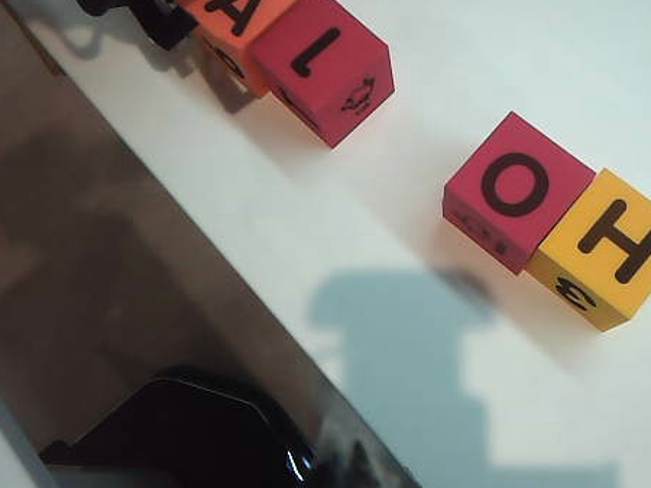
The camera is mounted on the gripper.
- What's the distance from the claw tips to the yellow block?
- Approximately 8.7 inches.
